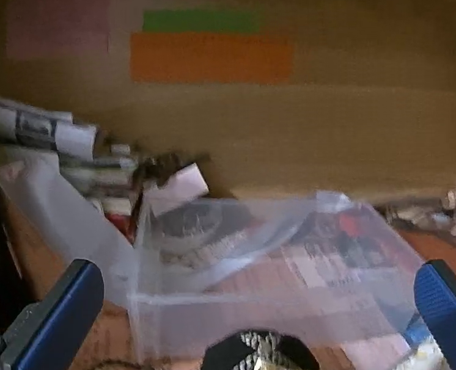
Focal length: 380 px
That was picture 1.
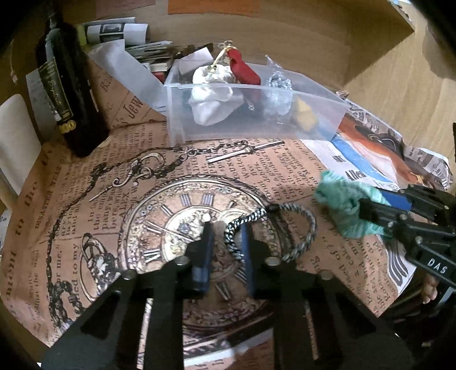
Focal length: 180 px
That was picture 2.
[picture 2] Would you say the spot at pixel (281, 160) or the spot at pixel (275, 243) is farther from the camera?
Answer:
the spot at pixel (281, 160)
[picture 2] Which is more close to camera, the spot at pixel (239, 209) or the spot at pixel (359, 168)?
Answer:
the spot at pixel (239, 209)
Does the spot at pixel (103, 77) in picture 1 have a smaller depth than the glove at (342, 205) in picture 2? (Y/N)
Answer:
N
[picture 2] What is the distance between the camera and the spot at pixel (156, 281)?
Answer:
~6.1 centimetres
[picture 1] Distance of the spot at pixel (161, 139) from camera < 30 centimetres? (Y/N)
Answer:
N
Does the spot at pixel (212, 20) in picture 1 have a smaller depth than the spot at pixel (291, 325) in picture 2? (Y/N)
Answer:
N
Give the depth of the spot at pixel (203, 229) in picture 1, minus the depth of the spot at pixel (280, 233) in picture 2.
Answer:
30.3 centimetres
